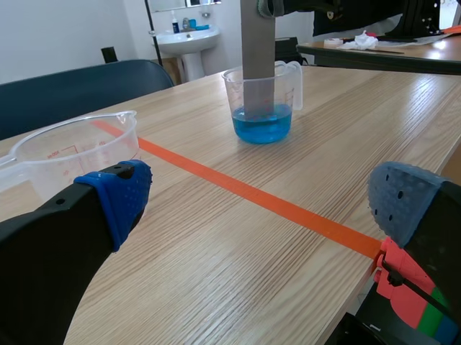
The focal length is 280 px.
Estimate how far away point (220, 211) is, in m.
0.26
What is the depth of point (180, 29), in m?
2.36
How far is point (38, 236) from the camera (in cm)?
6.3
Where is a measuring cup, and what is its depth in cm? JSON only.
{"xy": [261, 118], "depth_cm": 35.0}
